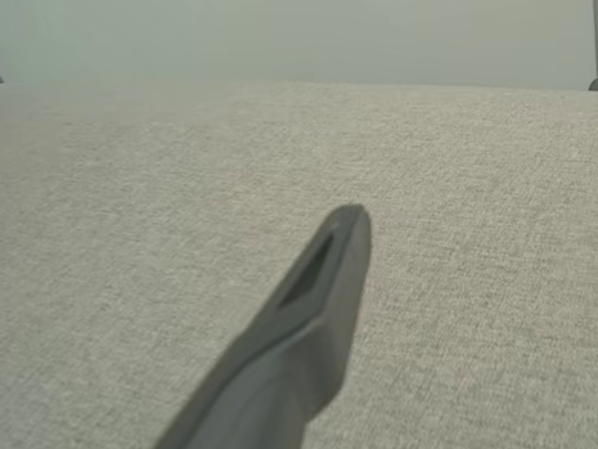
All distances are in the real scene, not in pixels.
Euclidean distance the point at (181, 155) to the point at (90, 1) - 69 cm
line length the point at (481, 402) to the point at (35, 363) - 15 cm
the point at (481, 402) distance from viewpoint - 16 cm
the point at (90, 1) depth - 93 cm
